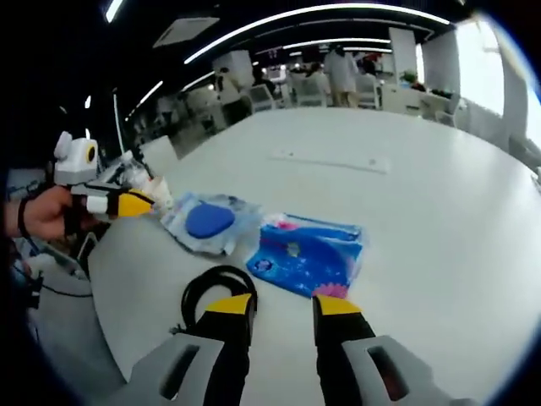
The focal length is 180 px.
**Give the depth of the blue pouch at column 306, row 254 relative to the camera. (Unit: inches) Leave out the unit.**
8

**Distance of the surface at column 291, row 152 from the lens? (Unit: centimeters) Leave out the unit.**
45

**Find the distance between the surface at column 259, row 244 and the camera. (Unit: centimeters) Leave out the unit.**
23

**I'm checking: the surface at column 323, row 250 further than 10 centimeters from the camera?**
yes

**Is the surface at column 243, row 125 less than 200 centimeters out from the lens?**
yes

